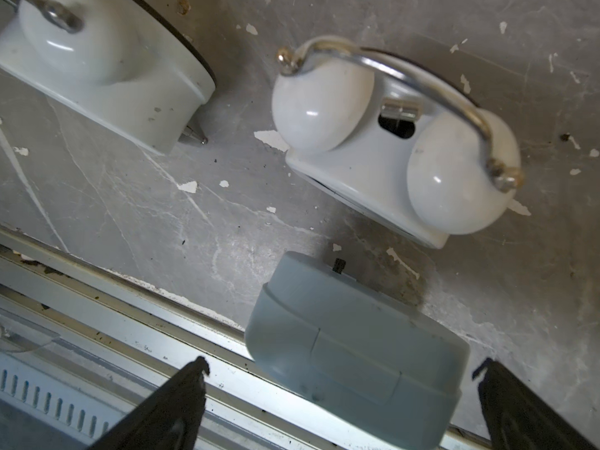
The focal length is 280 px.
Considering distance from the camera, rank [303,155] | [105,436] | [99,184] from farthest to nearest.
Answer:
[99,184], [303,155], [105,436]

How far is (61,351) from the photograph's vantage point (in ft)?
0.817

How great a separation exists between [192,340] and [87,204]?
12.3cm

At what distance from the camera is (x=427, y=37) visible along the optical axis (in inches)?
6.18

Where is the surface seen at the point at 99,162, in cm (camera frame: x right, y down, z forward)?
(-14.4, -4.3, 22.8)

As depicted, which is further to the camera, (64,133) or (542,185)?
(64,133)

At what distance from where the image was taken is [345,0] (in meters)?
0.168

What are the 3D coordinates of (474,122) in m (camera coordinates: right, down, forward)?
(0.049, -0.027, 0.073)

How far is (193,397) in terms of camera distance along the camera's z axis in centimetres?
9.7

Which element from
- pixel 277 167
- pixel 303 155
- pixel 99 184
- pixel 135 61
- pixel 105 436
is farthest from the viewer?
pixel 99 184

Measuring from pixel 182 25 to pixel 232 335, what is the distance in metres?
0.202

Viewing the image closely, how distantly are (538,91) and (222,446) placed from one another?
304 millimetres

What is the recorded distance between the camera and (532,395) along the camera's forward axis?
0.228ft

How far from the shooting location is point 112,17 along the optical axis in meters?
0.116

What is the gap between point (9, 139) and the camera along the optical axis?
24.6 cm

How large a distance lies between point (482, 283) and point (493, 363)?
0.306ft

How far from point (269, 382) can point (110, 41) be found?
0.651 ft

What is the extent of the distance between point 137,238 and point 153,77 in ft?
0.403

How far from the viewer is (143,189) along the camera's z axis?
220 mm

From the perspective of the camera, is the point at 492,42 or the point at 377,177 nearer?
the point at 377,177

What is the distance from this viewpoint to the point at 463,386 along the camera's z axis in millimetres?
171

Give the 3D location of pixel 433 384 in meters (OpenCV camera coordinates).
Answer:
(0.045, 0.050, 0.090)

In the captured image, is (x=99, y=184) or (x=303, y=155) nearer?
(x=303, y=155)
